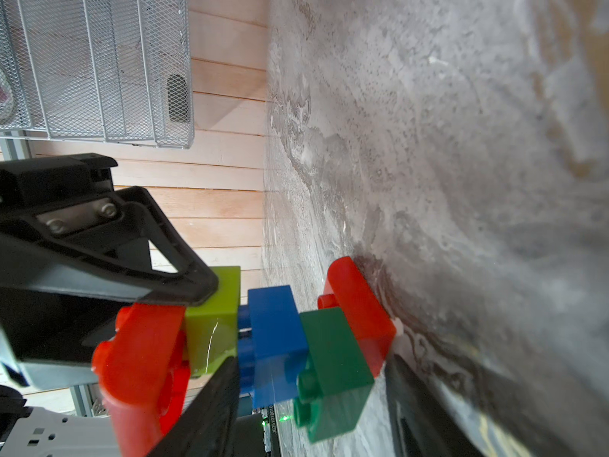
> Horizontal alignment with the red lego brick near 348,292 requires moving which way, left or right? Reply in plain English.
That's right.
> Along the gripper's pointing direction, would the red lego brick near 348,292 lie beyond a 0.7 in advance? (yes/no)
Yes
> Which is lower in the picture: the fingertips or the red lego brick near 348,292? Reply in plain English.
The fingertips are lower in the picture.
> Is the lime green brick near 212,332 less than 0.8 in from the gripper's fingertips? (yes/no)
No
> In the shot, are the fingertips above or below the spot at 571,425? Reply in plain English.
The fingertips appear above the spot at 571,425 in the shot.
